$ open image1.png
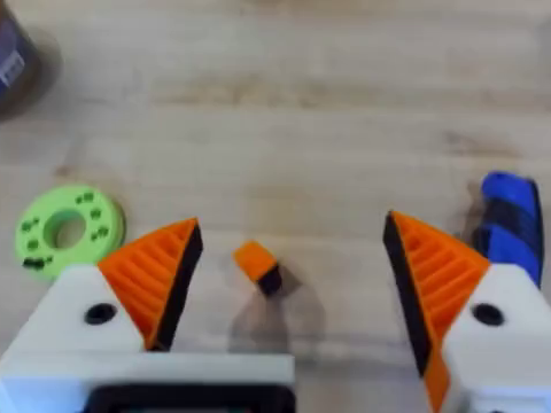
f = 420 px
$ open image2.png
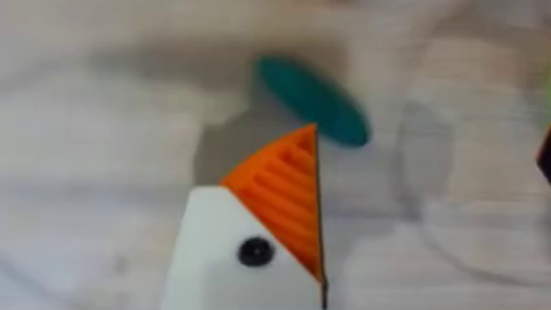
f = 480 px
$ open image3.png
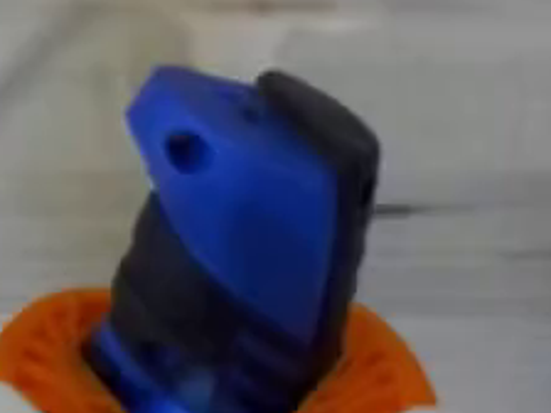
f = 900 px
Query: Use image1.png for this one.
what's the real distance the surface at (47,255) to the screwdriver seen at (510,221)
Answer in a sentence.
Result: The actual distance between the surface at (47,255) and the screwdriver seen at (510,221) is close to 38.3 cm.
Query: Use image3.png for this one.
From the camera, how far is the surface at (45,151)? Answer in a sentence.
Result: The surface at (45,151) sits 28.5 cm from the camera.
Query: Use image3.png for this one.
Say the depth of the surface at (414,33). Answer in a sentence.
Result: The estimated depth of the surface at (414,33) from the camera is 28.4 cm.
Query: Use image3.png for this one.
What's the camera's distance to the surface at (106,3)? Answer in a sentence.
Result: The distance between the lens and the surface at (106,3) is 27.8 cm.
